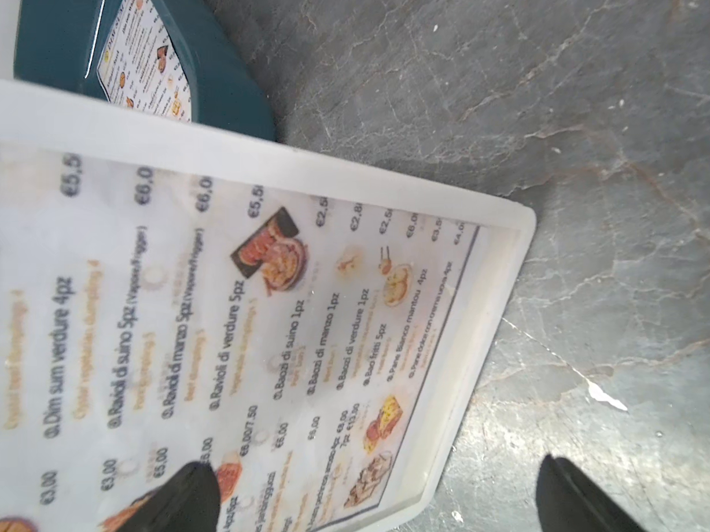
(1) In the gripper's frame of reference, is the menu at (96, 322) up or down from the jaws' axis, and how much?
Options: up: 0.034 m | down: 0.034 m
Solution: up: 0.034 m
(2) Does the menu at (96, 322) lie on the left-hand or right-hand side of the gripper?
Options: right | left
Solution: left
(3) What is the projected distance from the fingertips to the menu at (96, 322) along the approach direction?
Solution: 0.012 m
